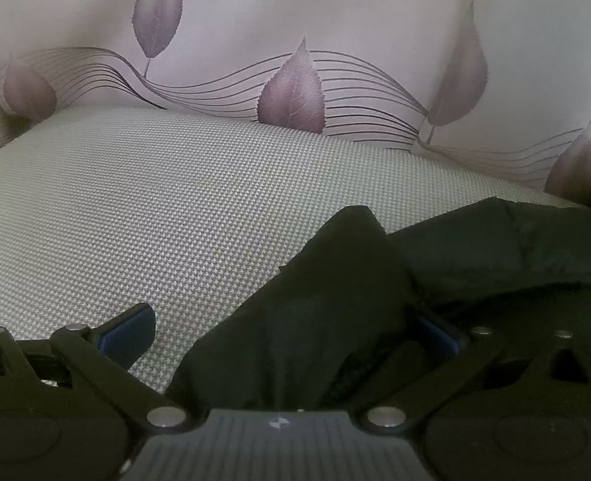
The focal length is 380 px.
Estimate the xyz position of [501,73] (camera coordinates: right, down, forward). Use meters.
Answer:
(0.140, -0.109, 0.206)

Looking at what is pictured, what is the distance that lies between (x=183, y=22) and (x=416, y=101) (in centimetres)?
20.0

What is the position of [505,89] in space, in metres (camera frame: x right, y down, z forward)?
(0.146, -0.102, 0.214)

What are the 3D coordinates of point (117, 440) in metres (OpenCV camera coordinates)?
(-0.030, 0.034, 0.052)

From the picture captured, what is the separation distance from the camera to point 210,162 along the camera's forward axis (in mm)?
266

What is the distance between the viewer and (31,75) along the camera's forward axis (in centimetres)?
28.2

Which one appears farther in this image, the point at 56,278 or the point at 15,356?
the point at 56,278

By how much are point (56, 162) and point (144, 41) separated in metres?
0.133

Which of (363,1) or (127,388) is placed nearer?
(127,388)

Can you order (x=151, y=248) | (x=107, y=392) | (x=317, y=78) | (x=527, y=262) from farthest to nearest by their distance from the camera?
(x=317, y=78), (x=151, y=248), (x=527, y=262), (x=107, y=392)

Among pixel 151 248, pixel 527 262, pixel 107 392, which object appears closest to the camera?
pixel 107 392

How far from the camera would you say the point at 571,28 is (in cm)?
16.5

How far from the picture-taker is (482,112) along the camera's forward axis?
233mm

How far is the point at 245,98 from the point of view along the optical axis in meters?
0.302

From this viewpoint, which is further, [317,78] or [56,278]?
[317,78]

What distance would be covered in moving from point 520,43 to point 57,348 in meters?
0.278

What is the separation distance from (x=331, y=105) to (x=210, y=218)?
142 millimetres

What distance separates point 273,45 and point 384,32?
0.087 m

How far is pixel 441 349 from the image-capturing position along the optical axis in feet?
0.341

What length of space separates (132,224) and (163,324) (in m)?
0.078

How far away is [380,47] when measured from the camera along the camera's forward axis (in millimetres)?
245

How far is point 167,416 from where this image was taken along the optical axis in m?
0.061

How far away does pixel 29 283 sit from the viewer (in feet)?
0.561
